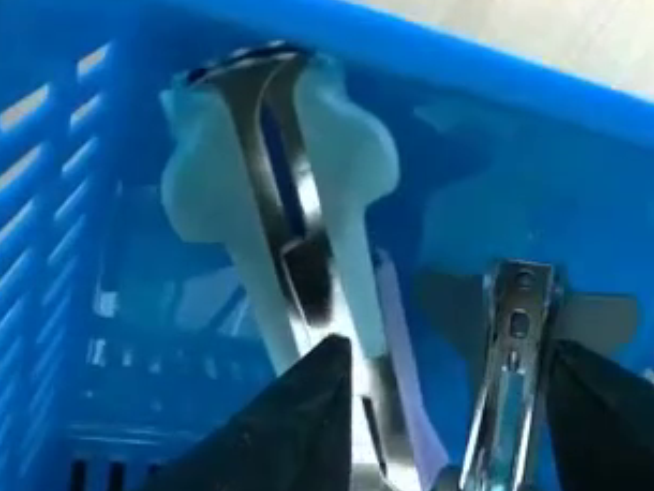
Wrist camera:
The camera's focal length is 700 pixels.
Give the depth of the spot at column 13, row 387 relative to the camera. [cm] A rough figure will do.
10 cm
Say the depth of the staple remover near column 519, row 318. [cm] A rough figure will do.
10 cm
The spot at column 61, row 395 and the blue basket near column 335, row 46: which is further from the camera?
the spot at column 61, row 395
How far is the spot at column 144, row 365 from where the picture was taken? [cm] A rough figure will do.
14 cm
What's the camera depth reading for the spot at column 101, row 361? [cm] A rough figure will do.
14 cm
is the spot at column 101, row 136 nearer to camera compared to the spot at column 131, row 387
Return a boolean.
true
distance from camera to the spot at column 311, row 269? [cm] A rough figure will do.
10 cm
